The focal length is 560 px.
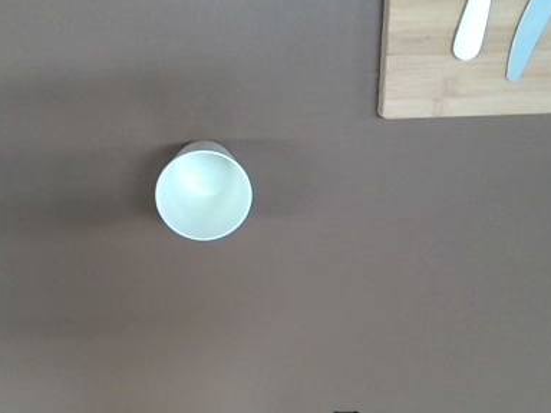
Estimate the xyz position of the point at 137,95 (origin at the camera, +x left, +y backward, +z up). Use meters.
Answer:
(0.124, -0.488, 0.100)

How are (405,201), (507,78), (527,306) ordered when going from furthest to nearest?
(527,306), (405,201), (507,78)

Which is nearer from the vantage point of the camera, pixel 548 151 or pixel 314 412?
pixel 548 151

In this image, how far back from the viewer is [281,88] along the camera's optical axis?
503 millimetres

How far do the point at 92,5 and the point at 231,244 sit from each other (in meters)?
0.252

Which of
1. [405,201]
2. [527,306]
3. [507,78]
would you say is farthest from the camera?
[527,306]

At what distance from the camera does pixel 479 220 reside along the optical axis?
0.567 metres

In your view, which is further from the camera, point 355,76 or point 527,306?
point 527,306

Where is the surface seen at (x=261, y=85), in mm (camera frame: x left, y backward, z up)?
(13, -500, 108)

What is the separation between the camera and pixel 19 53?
1.518ft

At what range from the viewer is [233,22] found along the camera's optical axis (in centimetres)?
47.9

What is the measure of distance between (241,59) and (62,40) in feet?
0.514

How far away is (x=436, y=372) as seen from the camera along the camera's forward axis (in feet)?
2.041

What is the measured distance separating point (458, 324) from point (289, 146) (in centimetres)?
26.7

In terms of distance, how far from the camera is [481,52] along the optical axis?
506mm

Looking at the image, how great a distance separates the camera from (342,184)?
1.769 ft

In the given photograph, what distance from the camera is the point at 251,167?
0.524m

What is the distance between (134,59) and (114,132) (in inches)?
2.68

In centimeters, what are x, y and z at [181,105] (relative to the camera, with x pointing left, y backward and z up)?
(8.5, -49.6, 9.1)

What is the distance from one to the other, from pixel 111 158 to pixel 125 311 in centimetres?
16.2

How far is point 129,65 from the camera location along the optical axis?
1.571 ft

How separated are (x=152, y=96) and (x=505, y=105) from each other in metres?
0.315

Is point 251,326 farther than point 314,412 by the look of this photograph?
No
